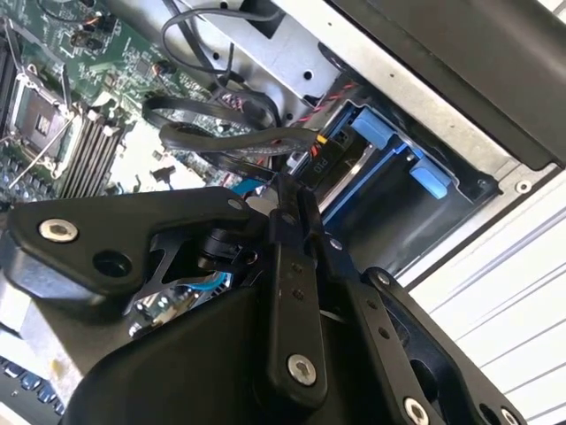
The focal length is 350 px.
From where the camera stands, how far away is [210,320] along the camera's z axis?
75 millimetres

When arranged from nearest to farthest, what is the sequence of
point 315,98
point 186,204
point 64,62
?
1. point 186,204
2. point 315,98
3. point 64,62

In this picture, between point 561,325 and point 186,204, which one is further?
point 561,325

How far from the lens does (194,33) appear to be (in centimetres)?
29.8

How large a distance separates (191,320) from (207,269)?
0.117ft

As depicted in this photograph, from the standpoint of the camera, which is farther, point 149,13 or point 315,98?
point 149,13

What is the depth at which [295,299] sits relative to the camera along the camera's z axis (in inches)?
3.23

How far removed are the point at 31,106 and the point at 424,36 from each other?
39.4 cm

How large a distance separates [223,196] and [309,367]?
63mm

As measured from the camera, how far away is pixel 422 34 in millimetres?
116

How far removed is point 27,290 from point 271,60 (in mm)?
175

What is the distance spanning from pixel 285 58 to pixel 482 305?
28.1cm

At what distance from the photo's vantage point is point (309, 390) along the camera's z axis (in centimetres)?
6.2

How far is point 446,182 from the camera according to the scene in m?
0.141

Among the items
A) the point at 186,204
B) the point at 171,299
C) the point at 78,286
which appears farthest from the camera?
the point at 171,299

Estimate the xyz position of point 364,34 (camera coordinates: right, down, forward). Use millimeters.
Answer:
(29, -62, 122)

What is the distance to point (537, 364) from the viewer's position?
32.4cm

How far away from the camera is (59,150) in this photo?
37.0 centimetres

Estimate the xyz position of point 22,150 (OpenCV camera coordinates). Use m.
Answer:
(-0.286, -0.067, 0.383)

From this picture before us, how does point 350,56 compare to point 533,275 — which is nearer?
point 350,56

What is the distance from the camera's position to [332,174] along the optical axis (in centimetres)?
16.3

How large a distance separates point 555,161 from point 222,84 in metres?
0.243

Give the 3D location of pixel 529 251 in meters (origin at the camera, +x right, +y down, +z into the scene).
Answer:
(0.209, 0.035, 0.292)
